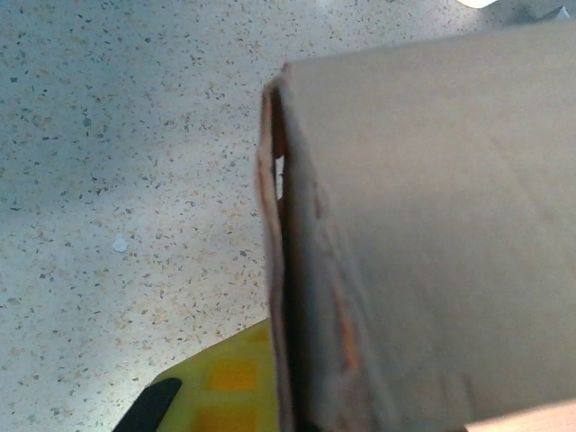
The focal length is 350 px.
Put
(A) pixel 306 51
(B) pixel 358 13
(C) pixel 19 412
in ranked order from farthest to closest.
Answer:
(B) pixel 358 13
(A) pixel 306 51
(C) pixel 19 412

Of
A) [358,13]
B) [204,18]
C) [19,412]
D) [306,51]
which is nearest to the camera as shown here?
[19,412]

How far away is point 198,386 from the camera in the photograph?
6.2 cm

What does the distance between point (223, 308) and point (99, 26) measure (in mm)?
182

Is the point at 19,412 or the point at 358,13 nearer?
the point at 19,412

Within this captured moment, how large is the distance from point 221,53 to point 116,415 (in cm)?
22.6

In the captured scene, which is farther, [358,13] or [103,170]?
[358,13]

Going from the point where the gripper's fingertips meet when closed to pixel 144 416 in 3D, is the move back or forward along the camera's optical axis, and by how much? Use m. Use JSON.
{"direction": "back", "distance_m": 0.040}

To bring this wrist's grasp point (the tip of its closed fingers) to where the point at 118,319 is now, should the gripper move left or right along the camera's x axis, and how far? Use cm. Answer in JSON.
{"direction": "left", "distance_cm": 9.7}

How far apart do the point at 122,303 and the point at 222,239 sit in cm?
6.7

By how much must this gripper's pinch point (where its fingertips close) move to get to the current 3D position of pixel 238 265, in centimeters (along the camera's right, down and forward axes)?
(-3.3, -0.2, 13.2)

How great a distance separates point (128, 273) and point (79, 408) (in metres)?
0.074

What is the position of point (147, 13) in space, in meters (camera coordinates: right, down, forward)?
(-0.086, -0.124, 0.212)

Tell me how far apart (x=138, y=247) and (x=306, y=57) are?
0.175m

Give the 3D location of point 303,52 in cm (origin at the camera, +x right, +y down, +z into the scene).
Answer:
(1.1, -11.8, 25.4)

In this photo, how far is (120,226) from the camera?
19.9 cm

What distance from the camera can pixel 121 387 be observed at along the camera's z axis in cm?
19.4

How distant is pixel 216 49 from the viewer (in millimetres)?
228

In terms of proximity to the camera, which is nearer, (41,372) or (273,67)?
(41,372)

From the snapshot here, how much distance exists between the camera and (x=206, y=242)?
0.715 feet

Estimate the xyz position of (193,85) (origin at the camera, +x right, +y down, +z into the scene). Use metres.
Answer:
(-0.060, -0.082, 0.220)

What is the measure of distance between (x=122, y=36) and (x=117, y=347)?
0.180 m

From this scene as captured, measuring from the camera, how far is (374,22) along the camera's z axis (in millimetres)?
282

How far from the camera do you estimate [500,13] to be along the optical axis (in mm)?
346

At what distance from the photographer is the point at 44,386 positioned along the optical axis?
0.180 m

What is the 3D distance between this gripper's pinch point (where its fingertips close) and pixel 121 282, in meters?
0.142

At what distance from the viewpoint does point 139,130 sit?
0.206 meters
